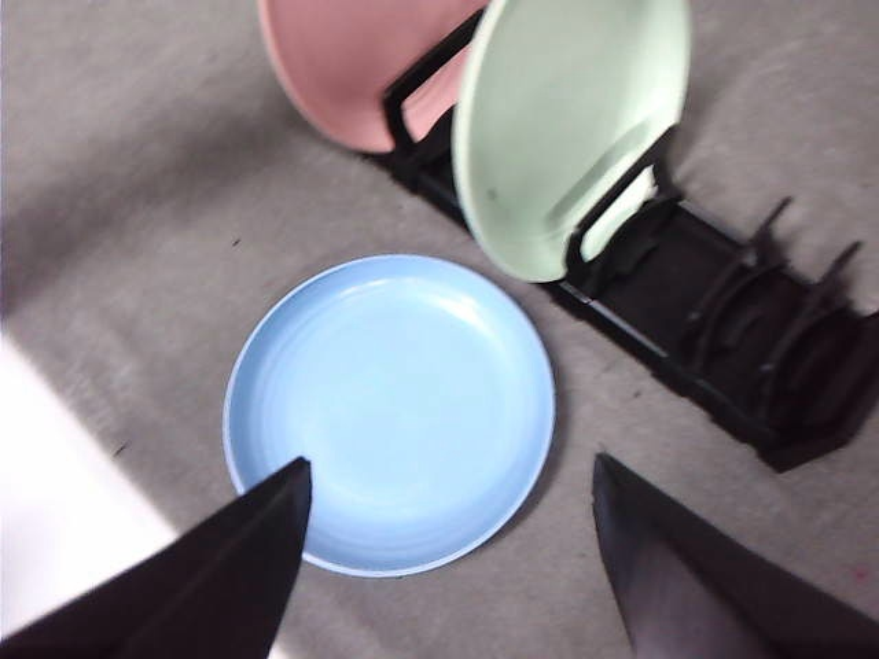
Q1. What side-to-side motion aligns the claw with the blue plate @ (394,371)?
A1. left by 3.7 cm

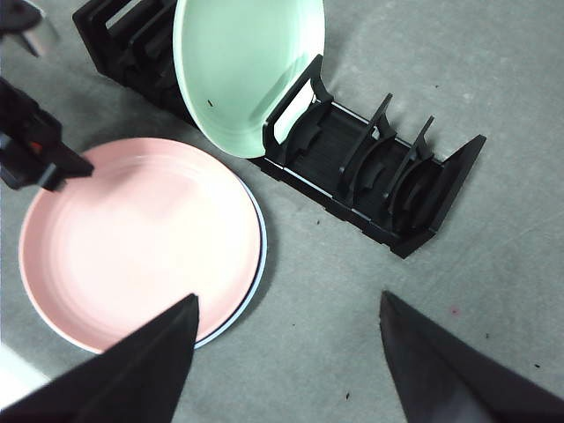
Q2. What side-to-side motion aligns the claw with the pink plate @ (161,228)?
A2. left by 12.5 cm

